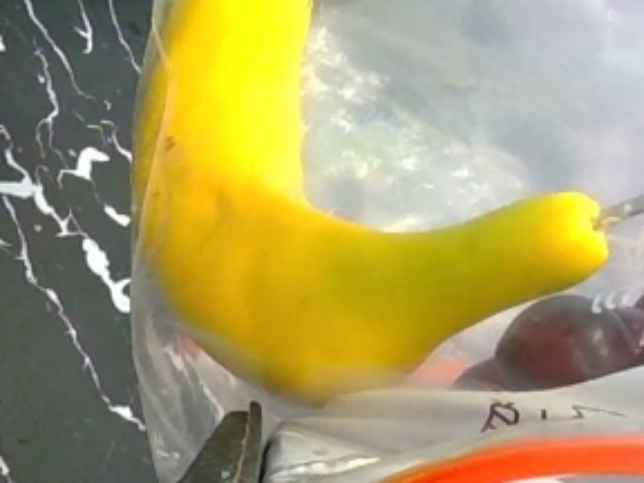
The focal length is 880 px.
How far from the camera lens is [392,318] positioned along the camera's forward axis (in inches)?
4.68

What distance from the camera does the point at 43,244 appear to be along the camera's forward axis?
0.902 feet

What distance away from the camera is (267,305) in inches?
4.86

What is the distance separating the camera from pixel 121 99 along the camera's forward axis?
0.318m

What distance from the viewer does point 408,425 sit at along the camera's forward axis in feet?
0.369

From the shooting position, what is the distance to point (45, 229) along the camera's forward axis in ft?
0.910

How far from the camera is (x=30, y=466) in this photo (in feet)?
0.817
